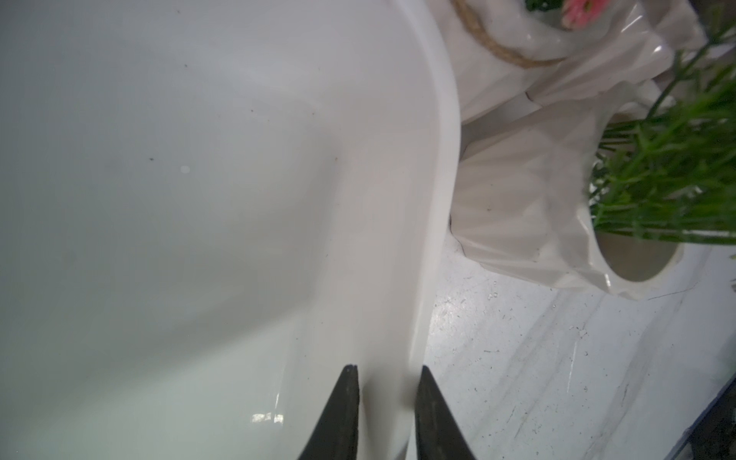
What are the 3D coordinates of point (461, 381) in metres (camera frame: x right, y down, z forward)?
(0.055, 0.096, 0.174)

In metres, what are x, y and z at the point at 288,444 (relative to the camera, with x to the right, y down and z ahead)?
(-0.045, 0.099, 0.128)

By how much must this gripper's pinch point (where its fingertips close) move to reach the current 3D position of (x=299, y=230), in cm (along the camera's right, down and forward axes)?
(-3.9, -5.0, 3.1)

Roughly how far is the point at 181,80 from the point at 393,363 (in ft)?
0.426

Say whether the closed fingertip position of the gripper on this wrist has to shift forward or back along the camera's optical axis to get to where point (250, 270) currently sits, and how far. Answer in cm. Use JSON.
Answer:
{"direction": "forward", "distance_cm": 2.5}

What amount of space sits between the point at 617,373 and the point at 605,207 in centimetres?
23.9

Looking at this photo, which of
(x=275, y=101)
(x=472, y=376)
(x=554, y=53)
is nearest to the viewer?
(x=554, y=53)

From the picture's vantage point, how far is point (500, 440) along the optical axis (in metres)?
0.191

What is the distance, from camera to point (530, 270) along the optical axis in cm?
13.0

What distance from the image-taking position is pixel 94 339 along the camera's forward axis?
10.2 centimetres

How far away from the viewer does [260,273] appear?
0.400 ft

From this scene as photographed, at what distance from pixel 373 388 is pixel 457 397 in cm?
11.8

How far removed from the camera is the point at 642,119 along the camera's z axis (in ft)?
0.298

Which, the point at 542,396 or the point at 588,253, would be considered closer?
the point at 588,253

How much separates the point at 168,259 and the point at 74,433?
0.071 meters

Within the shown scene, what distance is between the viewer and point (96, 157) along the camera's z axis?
0.319 ft

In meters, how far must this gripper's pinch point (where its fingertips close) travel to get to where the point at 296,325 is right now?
0.054

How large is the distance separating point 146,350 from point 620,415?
0.375 metres

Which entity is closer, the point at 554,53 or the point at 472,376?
the point at 554,53

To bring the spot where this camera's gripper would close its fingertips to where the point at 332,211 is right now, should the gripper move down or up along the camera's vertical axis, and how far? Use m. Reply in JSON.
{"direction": "up", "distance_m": 0.059}

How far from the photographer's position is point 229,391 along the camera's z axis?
4.79 inches

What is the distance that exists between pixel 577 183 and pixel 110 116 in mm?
179

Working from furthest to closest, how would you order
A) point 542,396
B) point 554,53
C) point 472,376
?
point 542,396 > point 472,376 > point 554,53

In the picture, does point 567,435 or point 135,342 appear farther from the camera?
point 567,435

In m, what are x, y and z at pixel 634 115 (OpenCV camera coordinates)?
(0.092, -0.039, 0.093)

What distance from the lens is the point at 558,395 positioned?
211 millimetres

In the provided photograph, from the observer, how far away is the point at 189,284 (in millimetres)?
112
